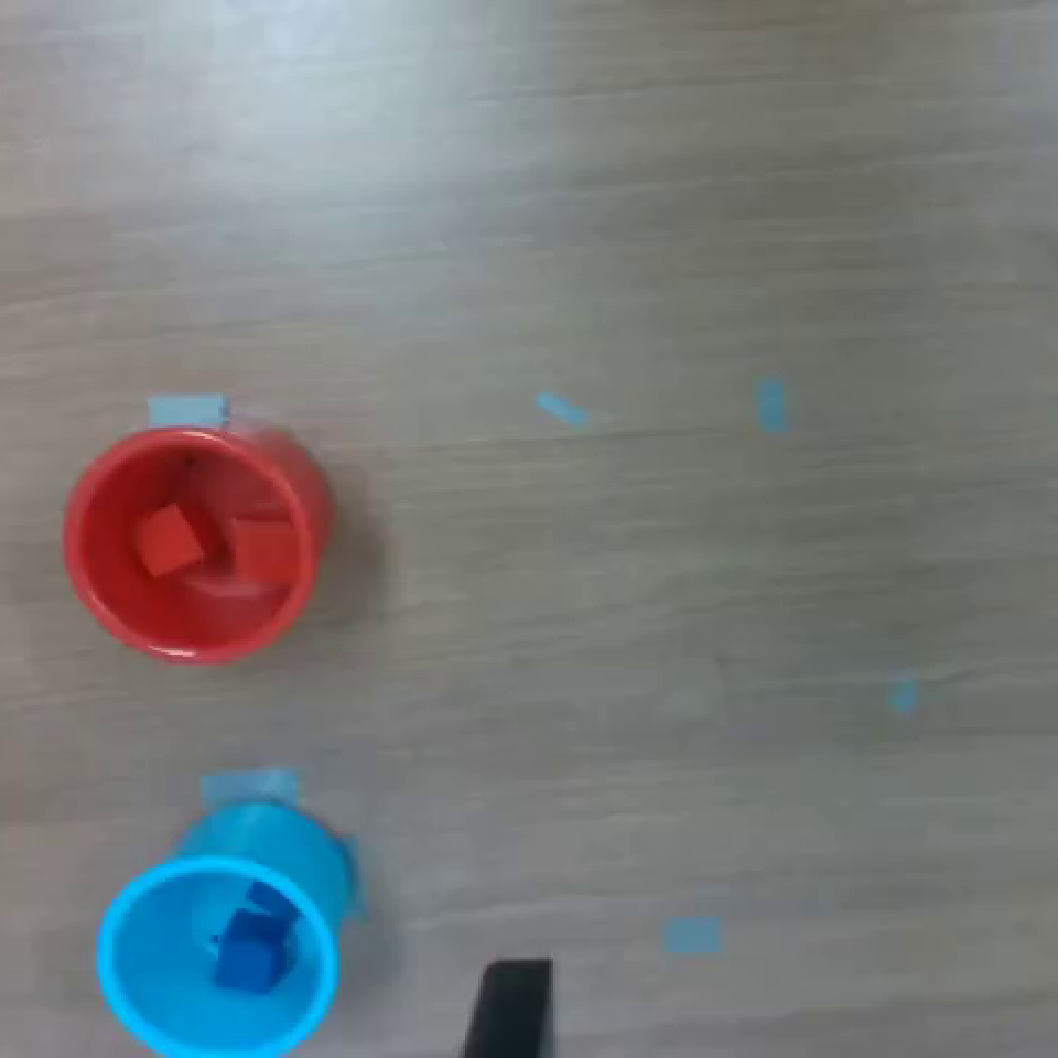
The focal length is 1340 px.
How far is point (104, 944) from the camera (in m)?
0.569
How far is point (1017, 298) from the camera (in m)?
0.588
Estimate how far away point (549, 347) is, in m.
0.585
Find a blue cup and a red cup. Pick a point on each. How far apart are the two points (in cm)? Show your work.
Blue cup: at (166, 924), depth ≈ 62.1 cm
Red cup: at (181, 594), depth ≈ 58.6 cm
Offset in the image plane ≈ 15.4 cm
Depth offset = 62.1 - 58.6 = 3.5 cm
Straight-line distance = √(offset in the image plane² + depth offset²) = √(15.4² + 3.5²) = 15.8 cm
